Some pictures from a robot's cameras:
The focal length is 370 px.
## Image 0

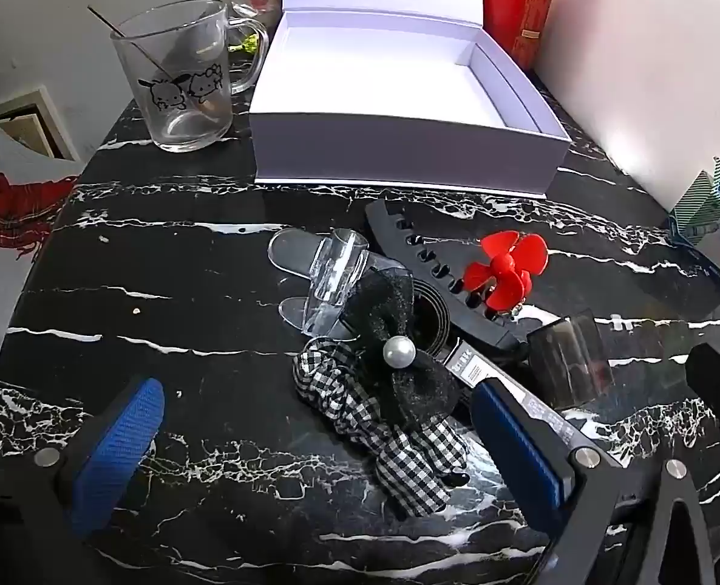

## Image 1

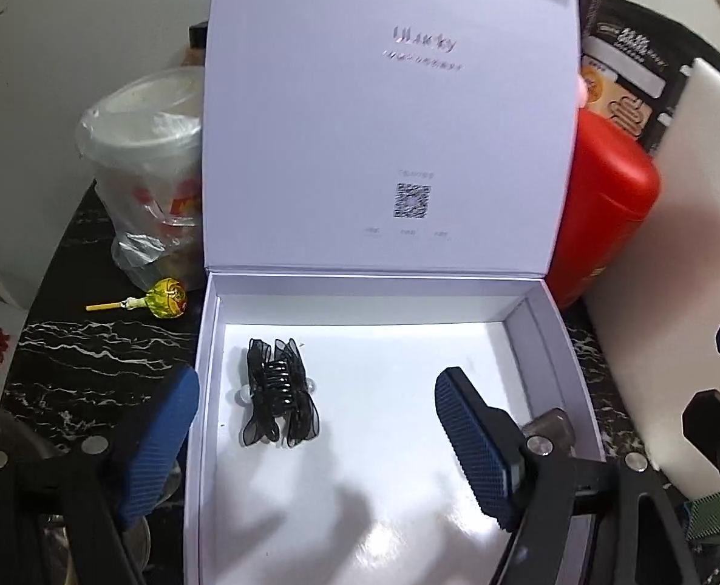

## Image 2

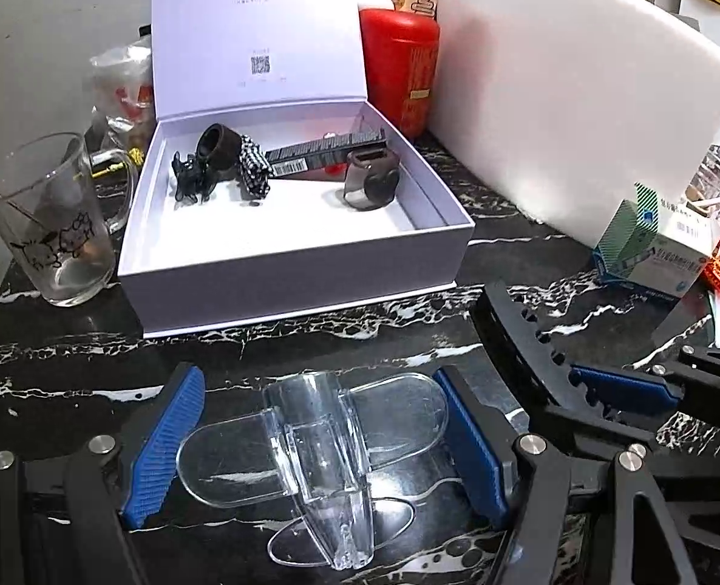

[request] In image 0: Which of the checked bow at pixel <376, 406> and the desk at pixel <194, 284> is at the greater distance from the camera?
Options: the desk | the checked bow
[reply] the desk
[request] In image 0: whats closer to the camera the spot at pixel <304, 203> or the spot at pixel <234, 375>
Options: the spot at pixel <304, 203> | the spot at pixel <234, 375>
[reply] the spot at pixel <234, 375>
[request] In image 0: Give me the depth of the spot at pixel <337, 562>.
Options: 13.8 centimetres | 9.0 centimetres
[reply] 13.8 centimetres
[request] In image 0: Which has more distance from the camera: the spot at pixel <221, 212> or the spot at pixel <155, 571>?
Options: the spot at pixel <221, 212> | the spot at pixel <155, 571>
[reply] the spot at pixel <221, 212>
